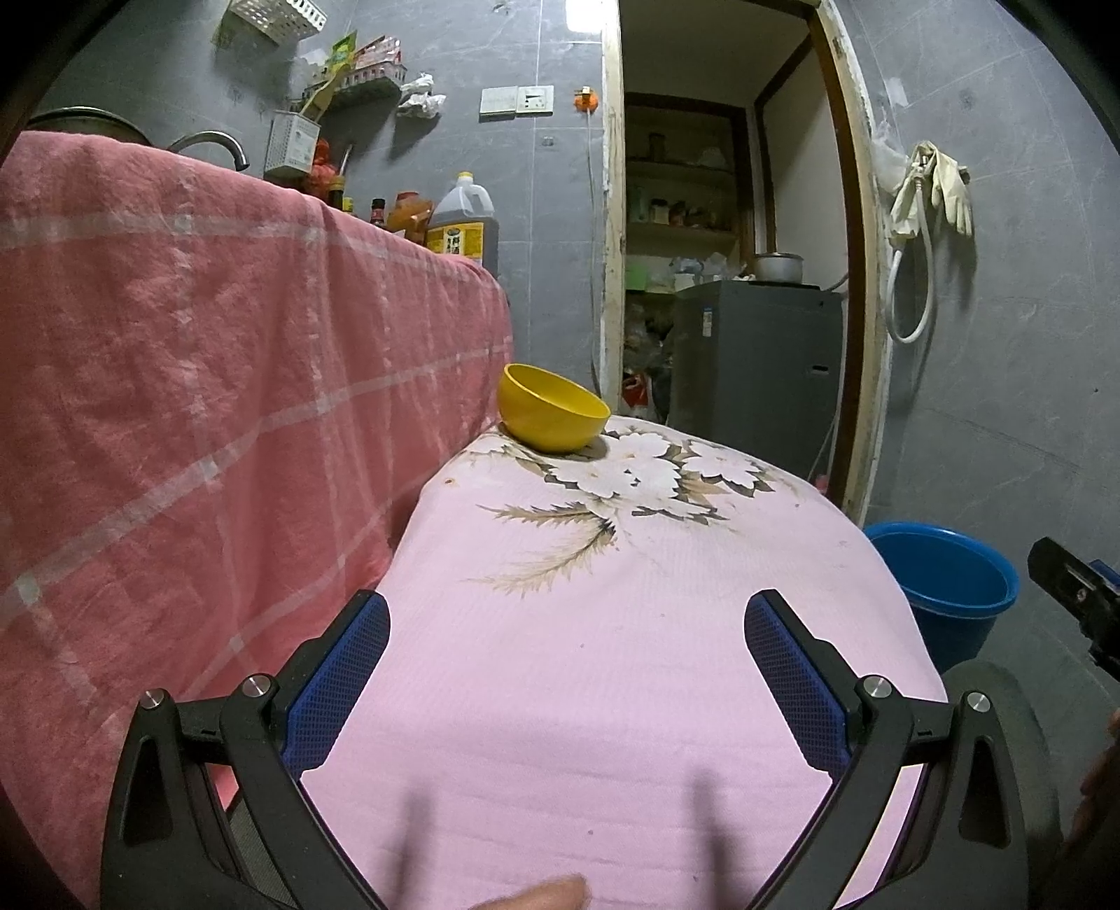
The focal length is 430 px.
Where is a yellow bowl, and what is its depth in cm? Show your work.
Pixel: (551, 408)
Opposite edges: (496, 392), (600, 433)
Apparent size = sqrt((600 - 496)**2 + (433 - 392)**2) = 112 px
Physical size ~ 12.6 cm
Distance = focal length * physical size / apparent size = 430 * 12.6 / 112 = 48.4 cm
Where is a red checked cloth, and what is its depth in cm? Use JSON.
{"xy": [211, 351], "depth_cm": 13.8}
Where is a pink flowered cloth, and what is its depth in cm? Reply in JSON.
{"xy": [631, 631], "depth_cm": 22.3}
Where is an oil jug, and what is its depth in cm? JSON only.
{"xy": [463, 225], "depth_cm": 68.7}
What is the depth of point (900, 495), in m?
0.911
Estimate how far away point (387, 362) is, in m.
0.318
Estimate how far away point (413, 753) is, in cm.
14.1
